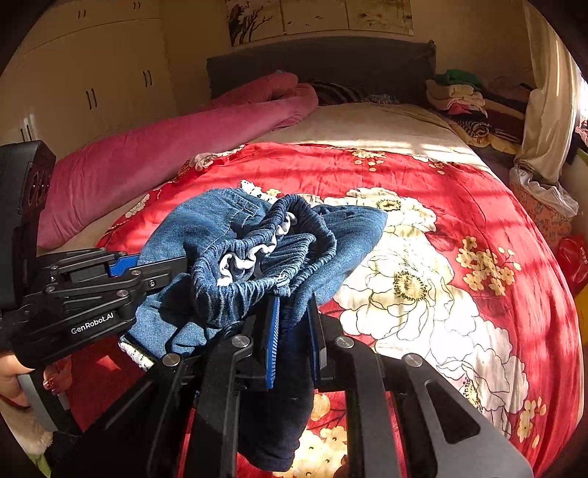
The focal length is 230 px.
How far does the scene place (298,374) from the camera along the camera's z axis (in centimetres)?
9.2

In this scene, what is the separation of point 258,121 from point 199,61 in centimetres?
209.5

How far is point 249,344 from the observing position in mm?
74

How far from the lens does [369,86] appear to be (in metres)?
1.42

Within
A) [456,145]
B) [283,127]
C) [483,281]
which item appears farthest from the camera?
[283,127]

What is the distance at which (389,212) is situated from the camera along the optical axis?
322 mm

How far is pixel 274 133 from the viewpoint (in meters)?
0.81

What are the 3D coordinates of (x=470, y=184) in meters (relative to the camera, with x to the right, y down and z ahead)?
(0.396, -0.129, 0.373)

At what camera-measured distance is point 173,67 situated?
6.128 ft

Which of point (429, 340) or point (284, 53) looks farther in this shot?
point (284, 53)

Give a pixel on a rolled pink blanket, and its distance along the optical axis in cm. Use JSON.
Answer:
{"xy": [165, 147], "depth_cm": 55.8}

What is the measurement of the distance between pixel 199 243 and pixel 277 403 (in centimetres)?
11.6

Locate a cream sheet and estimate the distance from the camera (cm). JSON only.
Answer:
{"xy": [385, 121], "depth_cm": 87.8}

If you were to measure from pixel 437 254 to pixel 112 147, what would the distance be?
32.14 inches

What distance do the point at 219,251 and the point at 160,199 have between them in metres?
0.45

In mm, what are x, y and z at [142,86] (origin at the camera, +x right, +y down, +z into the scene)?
(-1714, -1785, 1687)

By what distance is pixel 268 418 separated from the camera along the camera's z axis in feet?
0.28

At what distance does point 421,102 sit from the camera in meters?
1.36

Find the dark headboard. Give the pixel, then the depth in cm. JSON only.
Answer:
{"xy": [320, 62], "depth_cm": 143.7}

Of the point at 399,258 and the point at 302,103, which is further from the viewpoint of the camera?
the point at 302,103
